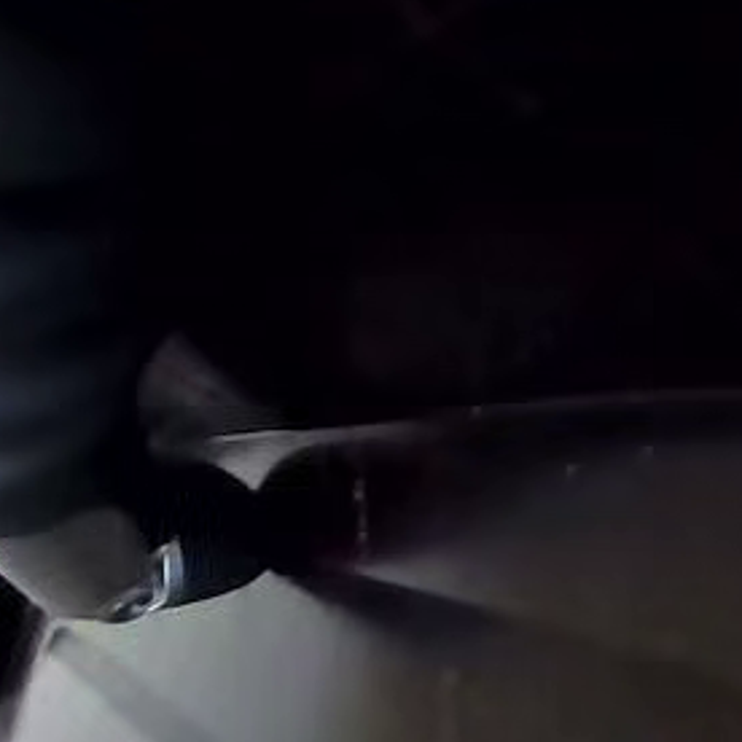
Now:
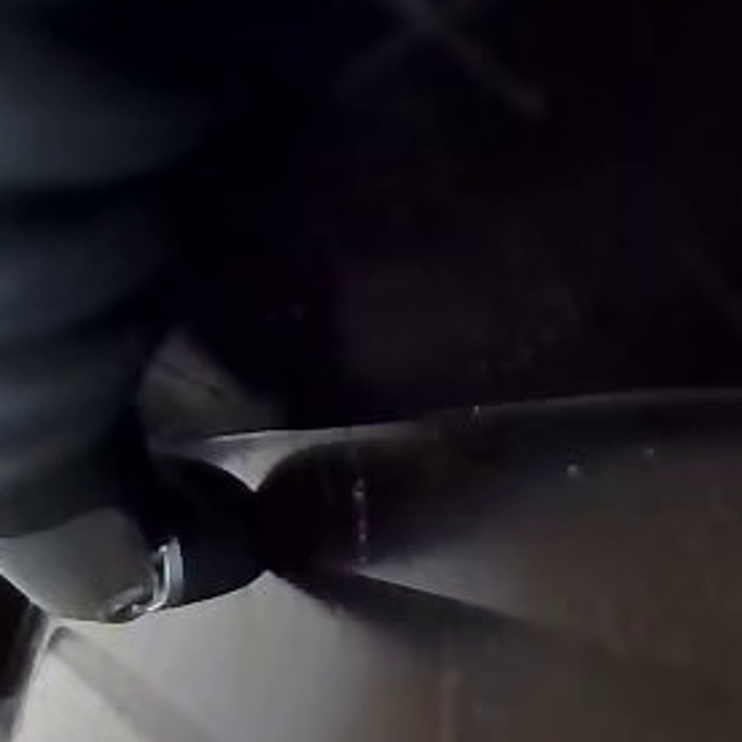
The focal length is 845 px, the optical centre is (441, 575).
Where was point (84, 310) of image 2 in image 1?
on the gripper
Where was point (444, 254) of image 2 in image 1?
on the gripper
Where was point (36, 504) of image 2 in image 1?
on the gripper
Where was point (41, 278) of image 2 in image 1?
on the gripper
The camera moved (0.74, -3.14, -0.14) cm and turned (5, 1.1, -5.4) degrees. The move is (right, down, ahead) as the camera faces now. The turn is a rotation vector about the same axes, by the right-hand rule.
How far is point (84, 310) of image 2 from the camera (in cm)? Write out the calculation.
Same point in image 1: it moves with the camera, so can't triangulate
Depth ≈ 6.7 cm
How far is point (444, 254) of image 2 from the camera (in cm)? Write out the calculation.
Same point in image 1: it moves with the camera, so can't triangulate
Depth ≈ 9.3 cm
